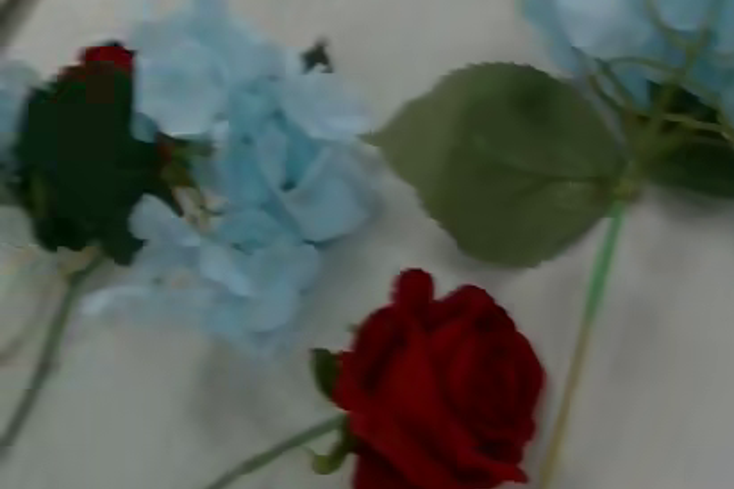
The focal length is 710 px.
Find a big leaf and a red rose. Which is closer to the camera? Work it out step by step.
Big leaf: pixel (509, 165), depth ≈ 29.1 cm
Red rose: pixel (427, 404), depth ≈ 21.9 cm
Comparison: 21.9 < 29.1
Closer: red rose
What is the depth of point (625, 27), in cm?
23.4
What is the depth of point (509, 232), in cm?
29.2
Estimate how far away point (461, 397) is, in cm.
21.8
